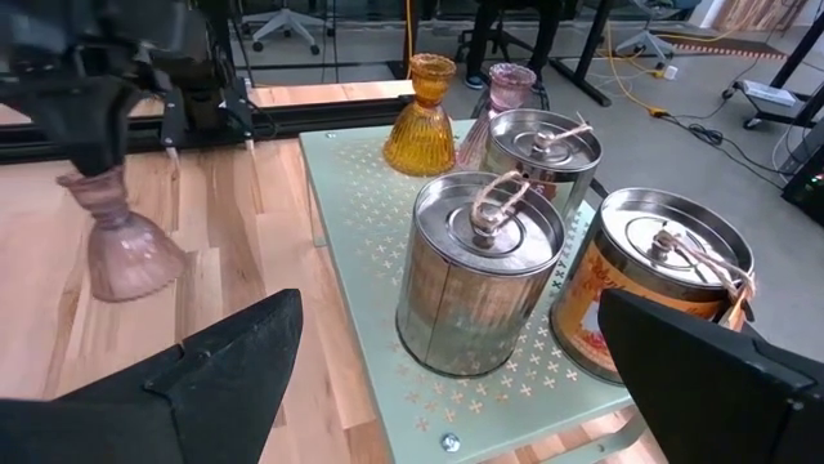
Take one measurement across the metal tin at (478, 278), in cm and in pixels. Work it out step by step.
True span ≈ 6.7 cm
Opposite edges: (410, 251), (535, 302)
Span in the image = √((535 - 410)² + (302 - 251)²) = 135 px
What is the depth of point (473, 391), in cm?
23.1
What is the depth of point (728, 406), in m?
0.07
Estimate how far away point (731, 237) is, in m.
0.21
